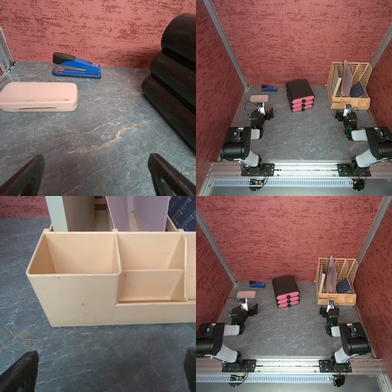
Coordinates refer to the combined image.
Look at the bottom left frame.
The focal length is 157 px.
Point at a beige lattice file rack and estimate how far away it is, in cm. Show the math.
Location: (166, 310)
Edges: (172, 232), (172, 323)
Apparent size = 323 - 232 = 91 px
Real size ≈ 10.6 cm
Distance = focal length * real size / apparent size = 157 * 10.6 / 91 = 18.3 cm
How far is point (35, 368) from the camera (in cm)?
9.4
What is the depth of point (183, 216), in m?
0.253
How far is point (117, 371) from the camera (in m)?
0.171
